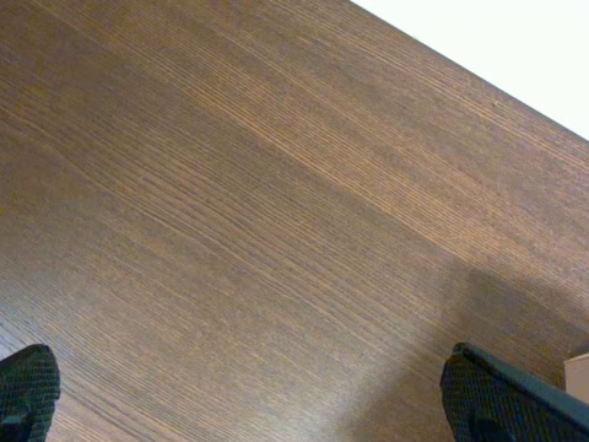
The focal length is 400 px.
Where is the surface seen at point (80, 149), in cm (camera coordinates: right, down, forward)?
(-18.6, -6.2, 32.9)

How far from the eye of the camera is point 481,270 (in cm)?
36.3

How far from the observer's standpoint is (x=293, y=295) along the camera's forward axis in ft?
1.123

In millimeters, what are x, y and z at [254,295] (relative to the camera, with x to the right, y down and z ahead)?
(-35, 63, 338)

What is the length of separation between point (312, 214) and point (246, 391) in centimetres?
16.0

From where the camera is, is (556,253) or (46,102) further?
(556,253)

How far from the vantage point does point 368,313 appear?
34.9cm

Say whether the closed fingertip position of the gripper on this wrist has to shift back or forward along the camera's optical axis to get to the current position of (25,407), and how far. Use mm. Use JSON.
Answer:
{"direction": "back", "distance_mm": 18}

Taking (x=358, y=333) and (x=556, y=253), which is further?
(x=556, y=253)

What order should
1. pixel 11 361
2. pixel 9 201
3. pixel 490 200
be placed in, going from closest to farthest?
1. pixel 11 361
2. pixel 9 201
3. pixel 490 200

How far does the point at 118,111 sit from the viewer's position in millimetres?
336

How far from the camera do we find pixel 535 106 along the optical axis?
0.379 meters

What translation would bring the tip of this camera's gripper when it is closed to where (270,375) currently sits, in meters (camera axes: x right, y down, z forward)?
(-0.011, 0.096, 0.240)

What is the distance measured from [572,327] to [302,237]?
0.821 feet

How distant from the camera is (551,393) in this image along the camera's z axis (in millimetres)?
72

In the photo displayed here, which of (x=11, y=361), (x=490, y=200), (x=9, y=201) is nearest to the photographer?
(x=11, y=361)

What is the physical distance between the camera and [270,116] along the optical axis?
35.1cm

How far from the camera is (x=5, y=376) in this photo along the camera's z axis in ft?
0.233

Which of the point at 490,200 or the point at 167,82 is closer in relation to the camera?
the point at 167,82

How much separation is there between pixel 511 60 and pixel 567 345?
25.7 cm

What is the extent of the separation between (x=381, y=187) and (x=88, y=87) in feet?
0.890

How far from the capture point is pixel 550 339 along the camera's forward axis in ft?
1.201

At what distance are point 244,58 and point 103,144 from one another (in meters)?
0.146

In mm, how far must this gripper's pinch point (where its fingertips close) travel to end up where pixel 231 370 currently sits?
258

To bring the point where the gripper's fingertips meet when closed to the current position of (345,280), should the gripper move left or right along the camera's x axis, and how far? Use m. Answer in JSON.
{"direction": "right", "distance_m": 0.052}

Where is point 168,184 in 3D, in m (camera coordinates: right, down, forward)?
(-0.109, -0.031, 0.336)

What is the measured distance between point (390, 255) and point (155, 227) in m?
0.205
